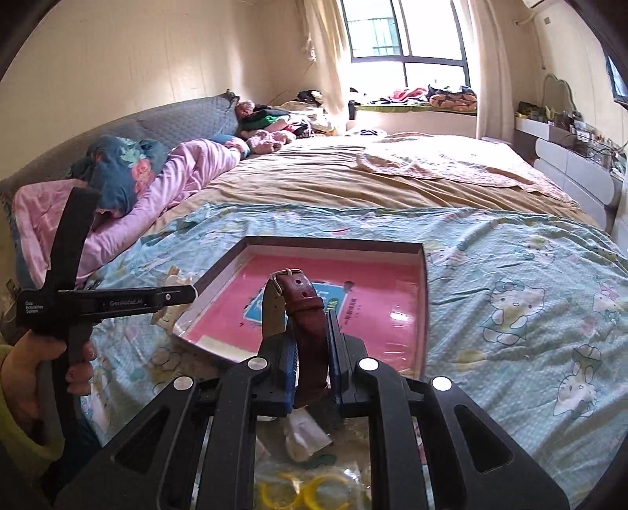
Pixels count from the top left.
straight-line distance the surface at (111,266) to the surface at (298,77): 286.3 cm
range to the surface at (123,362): 23.8 cm
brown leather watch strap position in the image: (306,318)
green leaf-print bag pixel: not found
